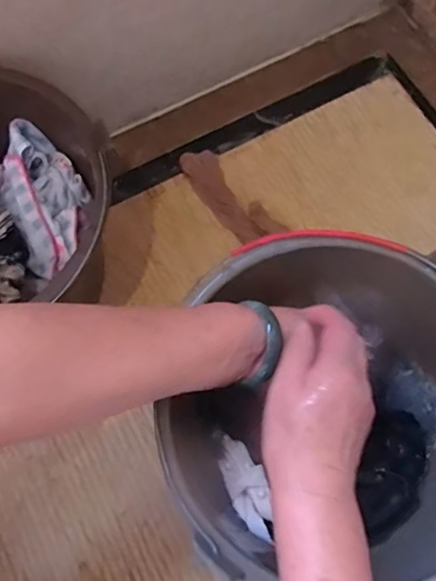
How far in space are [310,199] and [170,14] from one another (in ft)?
0.802

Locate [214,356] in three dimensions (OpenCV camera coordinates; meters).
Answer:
(-0.003, 0.045, 0.359)

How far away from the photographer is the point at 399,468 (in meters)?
0.429

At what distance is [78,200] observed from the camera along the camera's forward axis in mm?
494

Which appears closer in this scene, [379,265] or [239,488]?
[239,488]

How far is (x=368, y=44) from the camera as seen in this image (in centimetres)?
68.6

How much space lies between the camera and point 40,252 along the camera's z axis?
0.486 meters

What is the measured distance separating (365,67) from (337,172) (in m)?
0.156

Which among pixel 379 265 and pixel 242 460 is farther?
pixel 379 265

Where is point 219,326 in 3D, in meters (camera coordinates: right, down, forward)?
(0.001, 0.025, 0.365)

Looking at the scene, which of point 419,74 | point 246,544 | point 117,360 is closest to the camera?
point 117,360

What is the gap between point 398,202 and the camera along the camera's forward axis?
2.010 feet

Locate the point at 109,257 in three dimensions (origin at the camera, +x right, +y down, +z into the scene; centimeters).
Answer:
(-12.5, -3.8, 61.1)

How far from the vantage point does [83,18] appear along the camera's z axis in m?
0.505

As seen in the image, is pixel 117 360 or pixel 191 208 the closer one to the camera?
pixel 117 360

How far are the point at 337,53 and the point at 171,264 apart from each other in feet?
1.152

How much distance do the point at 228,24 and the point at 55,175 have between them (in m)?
0.278

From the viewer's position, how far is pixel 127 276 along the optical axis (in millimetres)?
594

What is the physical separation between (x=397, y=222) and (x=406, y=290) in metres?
0.121

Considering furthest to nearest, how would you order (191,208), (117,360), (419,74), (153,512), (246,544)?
(419,74) > (191,208) > (153,512) > (246,544) > (117,360)

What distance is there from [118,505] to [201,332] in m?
0.254

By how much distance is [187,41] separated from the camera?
599mm

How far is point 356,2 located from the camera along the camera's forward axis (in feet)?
2.201
